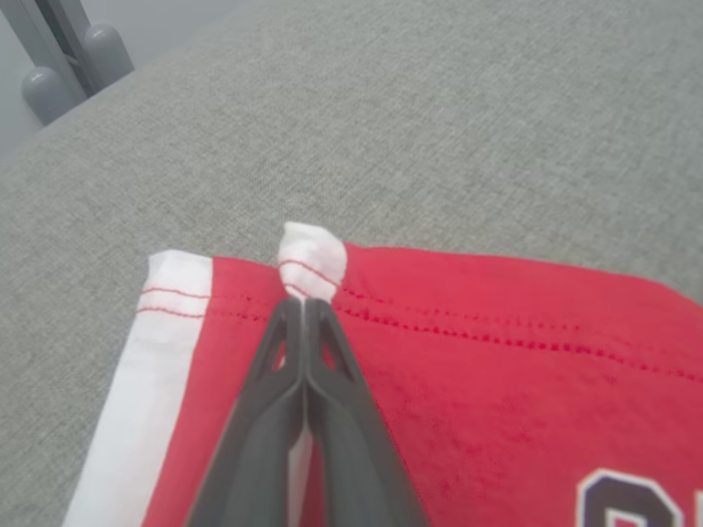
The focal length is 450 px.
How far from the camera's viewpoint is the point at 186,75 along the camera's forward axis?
185 mm

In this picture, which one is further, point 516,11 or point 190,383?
point 516,11

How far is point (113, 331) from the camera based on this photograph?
113mm

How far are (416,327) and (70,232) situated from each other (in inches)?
4.34

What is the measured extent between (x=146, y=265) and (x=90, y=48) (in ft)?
1.346

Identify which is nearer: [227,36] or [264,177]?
[264,177]

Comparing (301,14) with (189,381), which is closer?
(189,381)

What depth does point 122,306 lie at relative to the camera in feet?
0.385

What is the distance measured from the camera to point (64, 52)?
40.8 cm

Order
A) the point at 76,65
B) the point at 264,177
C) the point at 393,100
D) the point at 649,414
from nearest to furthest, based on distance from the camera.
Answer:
the point at 649,414, the point at 264,177, the point at 393,100, the point at 76,65

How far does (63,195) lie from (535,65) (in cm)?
17.7

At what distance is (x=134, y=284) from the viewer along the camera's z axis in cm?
12.1

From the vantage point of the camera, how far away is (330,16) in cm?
20.4

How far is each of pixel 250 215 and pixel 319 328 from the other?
54 millimetres

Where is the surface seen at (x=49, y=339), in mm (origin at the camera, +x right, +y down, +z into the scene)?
(-81, 21, 112)

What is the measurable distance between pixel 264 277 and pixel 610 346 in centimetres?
8.4

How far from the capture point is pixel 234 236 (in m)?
0.130

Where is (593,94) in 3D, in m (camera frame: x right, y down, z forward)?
(0.085, -0.059, 0.165)

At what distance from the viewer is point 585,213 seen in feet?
0.441

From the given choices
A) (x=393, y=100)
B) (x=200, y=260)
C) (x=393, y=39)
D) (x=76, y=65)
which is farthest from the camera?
(x=76, y=65)

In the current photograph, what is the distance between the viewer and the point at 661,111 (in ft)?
0.528

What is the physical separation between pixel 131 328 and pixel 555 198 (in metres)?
0.124

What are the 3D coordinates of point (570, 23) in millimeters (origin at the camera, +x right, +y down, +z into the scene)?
(90, -99, 193)
